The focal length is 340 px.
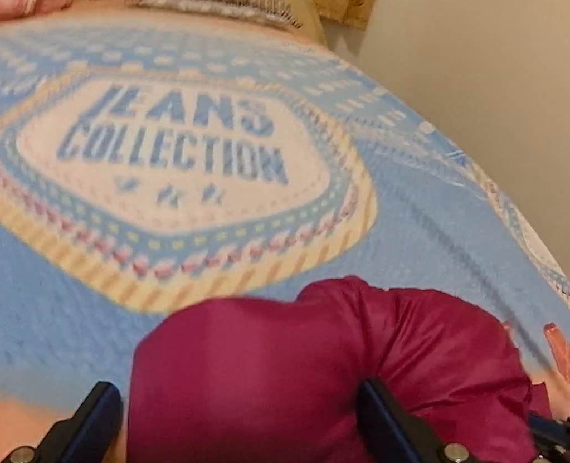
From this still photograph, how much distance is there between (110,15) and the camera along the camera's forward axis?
0.70 metres

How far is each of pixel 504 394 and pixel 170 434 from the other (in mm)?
130

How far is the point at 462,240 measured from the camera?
0.928 ft

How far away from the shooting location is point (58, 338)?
0.11 m

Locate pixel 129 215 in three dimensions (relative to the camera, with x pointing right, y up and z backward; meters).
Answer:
(-0.084, 0.011, -0.173)

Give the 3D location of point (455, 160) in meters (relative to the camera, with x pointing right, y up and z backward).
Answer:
(0.270, 0.120, -0.485)

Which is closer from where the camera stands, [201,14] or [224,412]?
[224,412]

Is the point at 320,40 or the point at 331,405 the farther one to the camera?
the point at 320,40

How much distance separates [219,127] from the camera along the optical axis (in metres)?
0.28

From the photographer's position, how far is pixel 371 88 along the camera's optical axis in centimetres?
65.0

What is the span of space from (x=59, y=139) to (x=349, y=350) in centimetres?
23.5

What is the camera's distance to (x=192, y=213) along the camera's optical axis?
19.2 centimetres

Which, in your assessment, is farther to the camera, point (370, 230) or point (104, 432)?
point (370, 230)

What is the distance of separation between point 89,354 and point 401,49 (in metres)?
1.93

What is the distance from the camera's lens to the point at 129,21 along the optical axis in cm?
64.3

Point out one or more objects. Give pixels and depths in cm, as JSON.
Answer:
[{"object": "magenta quilted puffer jacket", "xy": [271, 414], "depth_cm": 9.0}]

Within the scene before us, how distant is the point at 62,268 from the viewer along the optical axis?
132 mm

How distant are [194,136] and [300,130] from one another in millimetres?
111
